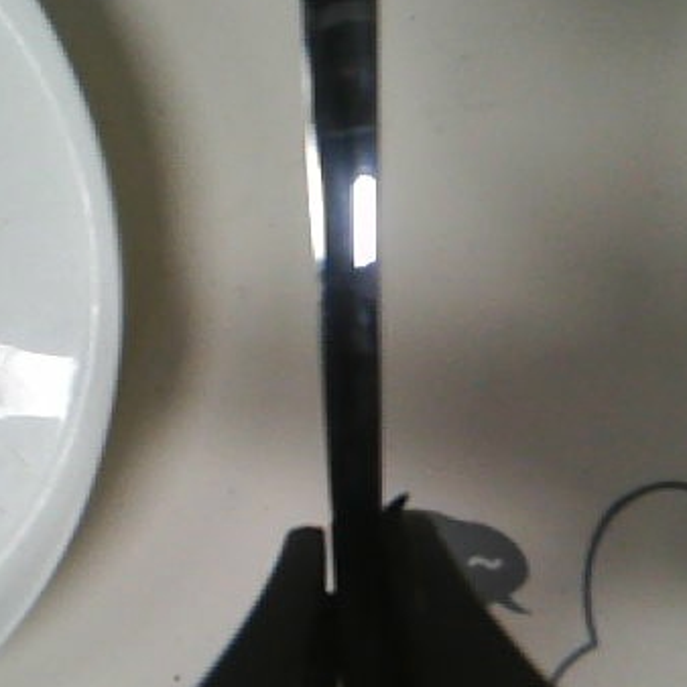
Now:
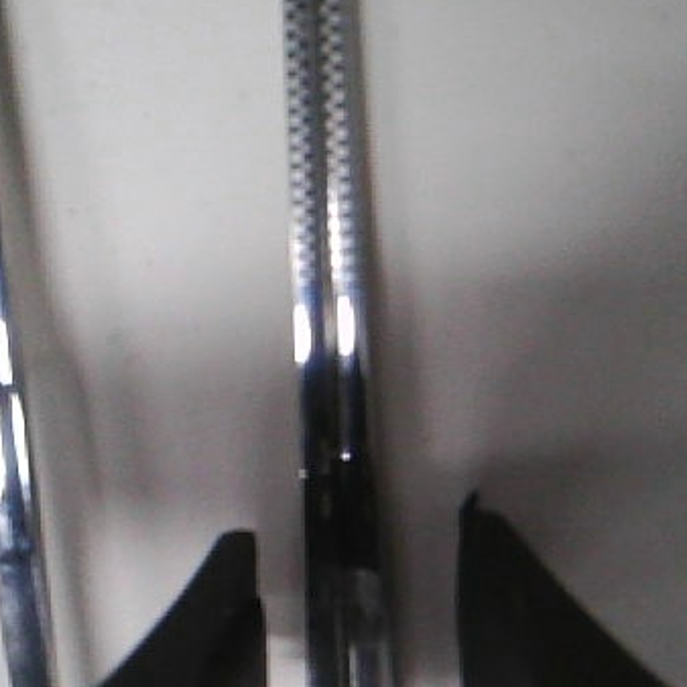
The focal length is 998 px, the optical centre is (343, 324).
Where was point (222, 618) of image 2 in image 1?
on the gripper
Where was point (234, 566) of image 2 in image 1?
on the gripper
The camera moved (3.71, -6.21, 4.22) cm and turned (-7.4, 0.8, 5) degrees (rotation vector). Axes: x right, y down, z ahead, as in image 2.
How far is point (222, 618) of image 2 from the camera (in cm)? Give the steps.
In image 1: it moves with the camera, so can't triangulate
Depth by eye ≈ 9.2 cm
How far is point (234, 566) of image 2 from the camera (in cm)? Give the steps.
In image 1: it moves with the camera, so can't triangulate
Depth by eye ≈ 10.2 cm
